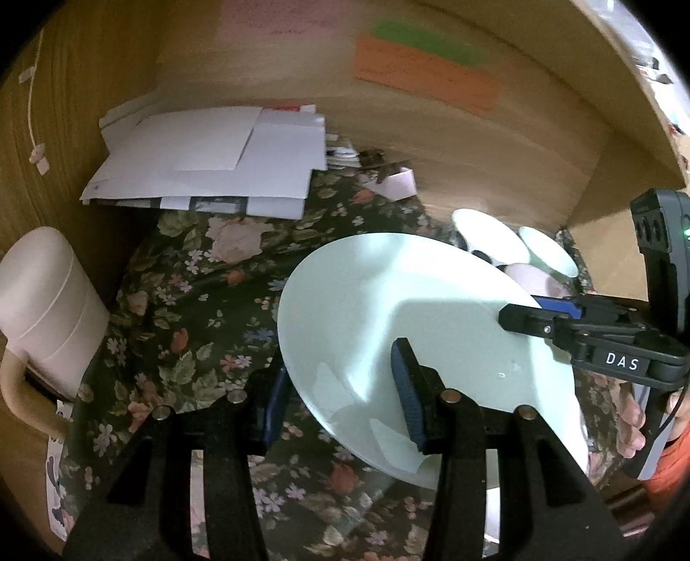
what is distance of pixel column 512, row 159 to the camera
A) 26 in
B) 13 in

B) 13 in

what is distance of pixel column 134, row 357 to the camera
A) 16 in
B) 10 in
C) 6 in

C) 6 in

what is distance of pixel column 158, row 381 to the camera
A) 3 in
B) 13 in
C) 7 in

C) 7 in

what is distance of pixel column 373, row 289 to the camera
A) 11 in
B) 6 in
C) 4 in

B) 6 in

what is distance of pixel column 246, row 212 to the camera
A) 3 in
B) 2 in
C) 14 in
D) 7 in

D) 7 in

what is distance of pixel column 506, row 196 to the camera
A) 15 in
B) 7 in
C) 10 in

A) 15 in

